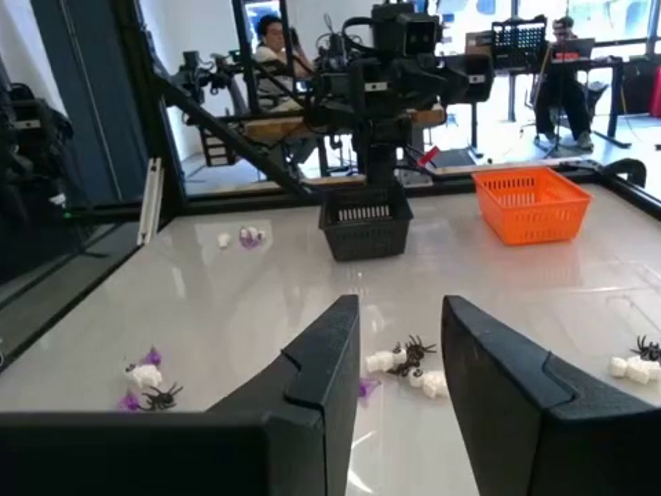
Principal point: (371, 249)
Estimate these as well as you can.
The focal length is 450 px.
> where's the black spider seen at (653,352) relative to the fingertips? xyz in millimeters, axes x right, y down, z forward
(215, 64, 243)
